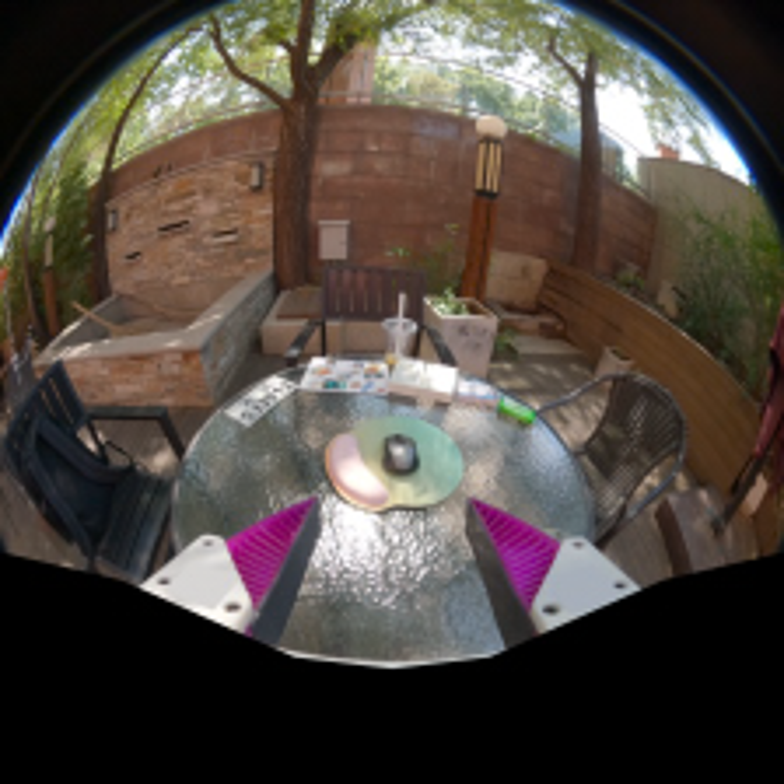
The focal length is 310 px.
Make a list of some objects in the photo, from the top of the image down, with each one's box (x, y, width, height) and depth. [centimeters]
- lamp post: [458, 116, 50, 185], 184.1 cm
- black patio chair: [284, 262, 171, 106], 134.8 cm
- white planter: [424, 298, 73, 80], 195.8 cm
- clear plastic cup: [382, 318, 34, 50], 76.1 cm
- white planter: [595, 346, 39, 32], 218.0 cm
- black patio chair: [539, 374, 147, 172], 83.3 cm
- white paper card: [224, 378, 74, 49], 66.0 cm
- green marker: [497, 396, 39, 28], 67.3 cm
- green mouse pad: [354, 416, 112, 95], 52.4 cm
- computer mouse: [382, 434, 38, 42], 50.0 cm

